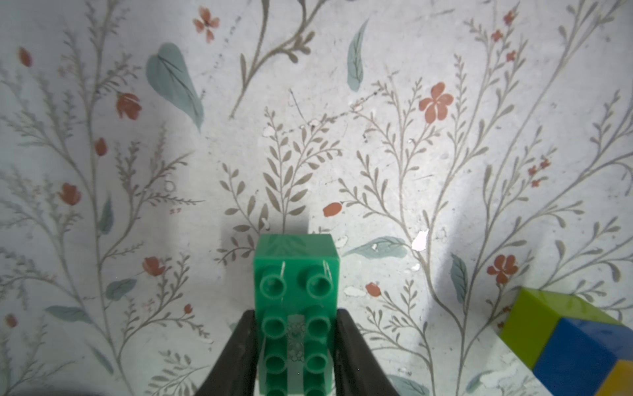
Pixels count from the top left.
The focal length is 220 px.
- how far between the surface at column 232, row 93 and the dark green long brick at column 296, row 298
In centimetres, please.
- 7.8 cm
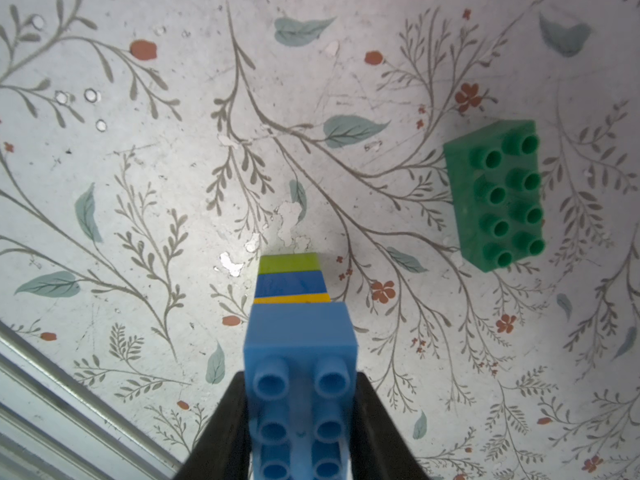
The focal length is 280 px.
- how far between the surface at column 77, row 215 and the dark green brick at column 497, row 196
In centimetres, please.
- 20.5 cm
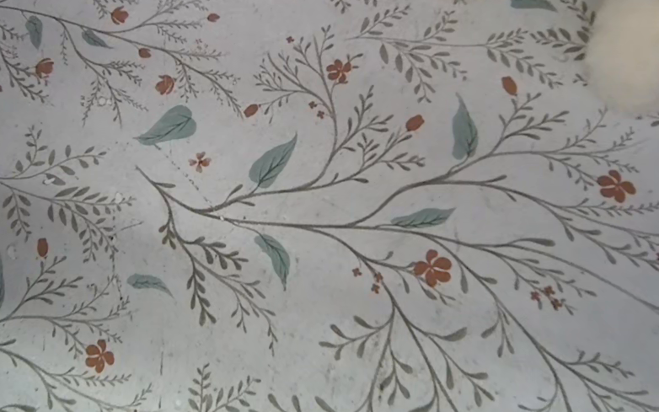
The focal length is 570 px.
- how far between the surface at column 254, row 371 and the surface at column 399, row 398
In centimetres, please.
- 6.5 cm
